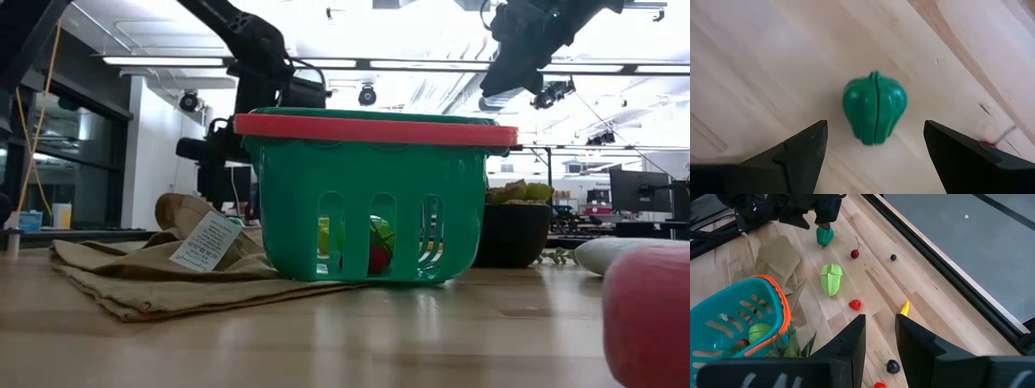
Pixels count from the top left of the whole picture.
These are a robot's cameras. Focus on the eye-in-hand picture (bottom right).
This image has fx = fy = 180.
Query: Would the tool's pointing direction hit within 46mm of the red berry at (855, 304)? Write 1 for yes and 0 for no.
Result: 0
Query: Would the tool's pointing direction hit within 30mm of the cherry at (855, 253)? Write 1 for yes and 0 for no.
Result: 0
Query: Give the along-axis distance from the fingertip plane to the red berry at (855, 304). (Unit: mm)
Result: 250
